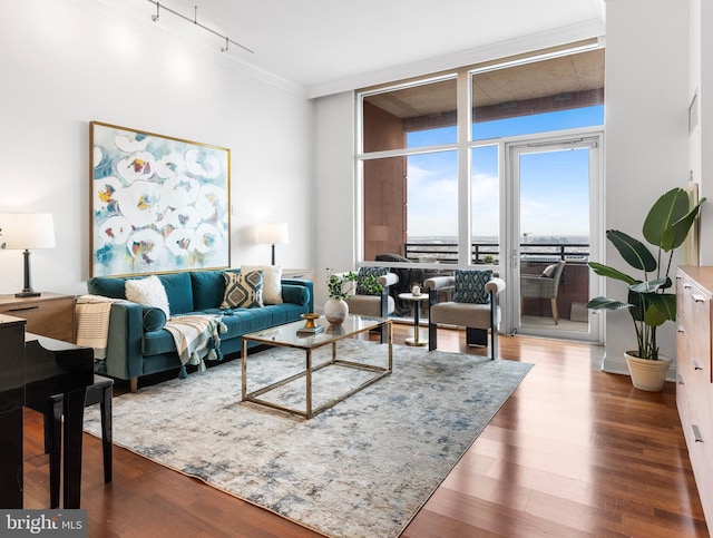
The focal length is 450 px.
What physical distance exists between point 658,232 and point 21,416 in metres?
3.71

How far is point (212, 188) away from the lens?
496 cm

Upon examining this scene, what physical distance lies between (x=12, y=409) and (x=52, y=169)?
2.99 metres

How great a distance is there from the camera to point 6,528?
141 centimetres

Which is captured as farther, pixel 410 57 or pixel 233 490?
pixel 410 57

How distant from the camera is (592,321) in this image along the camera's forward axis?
4891 mm

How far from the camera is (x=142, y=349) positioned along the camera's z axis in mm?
3268

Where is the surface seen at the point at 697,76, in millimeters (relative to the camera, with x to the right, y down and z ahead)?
(2244, -1267, 2961)

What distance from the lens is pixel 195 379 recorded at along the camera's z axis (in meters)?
3.63

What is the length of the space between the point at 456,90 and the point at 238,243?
3.26m

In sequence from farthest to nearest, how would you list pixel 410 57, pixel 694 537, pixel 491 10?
pixel 410 57, pixel 491 10, pixel 694 537

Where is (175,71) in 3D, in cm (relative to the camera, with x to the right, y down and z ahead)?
(-183, -200, 456)

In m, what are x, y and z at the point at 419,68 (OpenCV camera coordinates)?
(0.78, -2.48, 5.58)

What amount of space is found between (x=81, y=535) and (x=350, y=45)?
4903mm

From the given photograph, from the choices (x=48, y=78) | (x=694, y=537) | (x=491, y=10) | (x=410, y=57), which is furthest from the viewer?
(x=410, y=57)

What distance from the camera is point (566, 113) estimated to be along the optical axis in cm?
492

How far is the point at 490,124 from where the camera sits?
5379 millimetres

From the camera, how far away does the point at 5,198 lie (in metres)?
3.38

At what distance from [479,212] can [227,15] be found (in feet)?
11.3

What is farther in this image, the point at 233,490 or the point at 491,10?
the point at 491,10

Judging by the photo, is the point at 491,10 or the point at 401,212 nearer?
the point at 491,10

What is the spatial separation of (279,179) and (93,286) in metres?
2.86

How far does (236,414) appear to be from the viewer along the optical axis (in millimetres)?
2887
